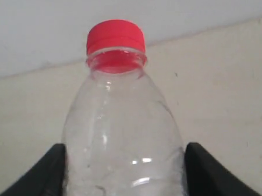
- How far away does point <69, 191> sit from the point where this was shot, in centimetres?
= 9.9
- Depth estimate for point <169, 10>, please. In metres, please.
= 0.244
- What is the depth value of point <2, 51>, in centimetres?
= 32.5
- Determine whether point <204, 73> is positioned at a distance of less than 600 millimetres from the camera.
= yes
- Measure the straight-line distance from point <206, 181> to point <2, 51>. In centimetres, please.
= 29.8
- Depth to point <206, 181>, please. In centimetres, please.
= 9.4
